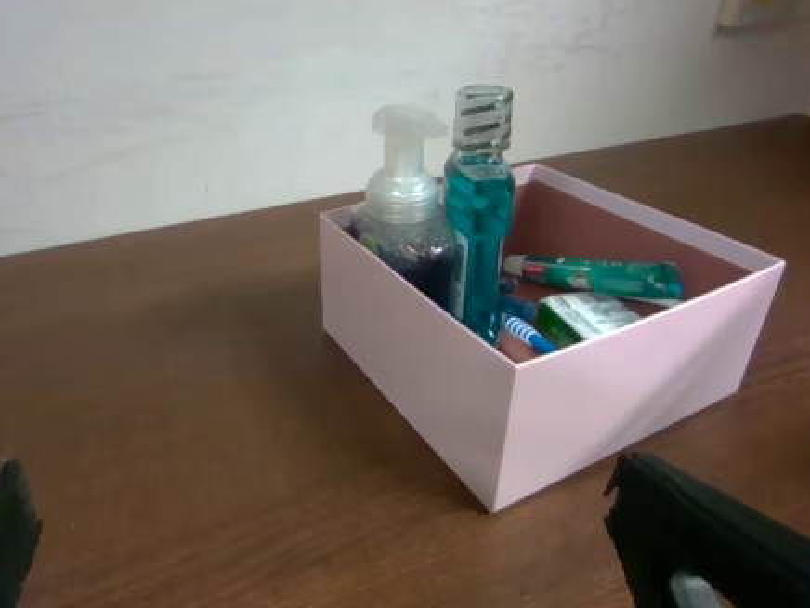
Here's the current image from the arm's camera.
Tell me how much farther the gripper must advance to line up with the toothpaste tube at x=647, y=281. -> 28.2 cm.
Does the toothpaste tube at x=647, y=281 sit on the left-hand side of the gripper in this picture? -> No.
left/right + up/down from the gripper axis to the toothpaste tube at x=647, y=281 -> Right: 20.9 cm, then down: 10.5 cm.
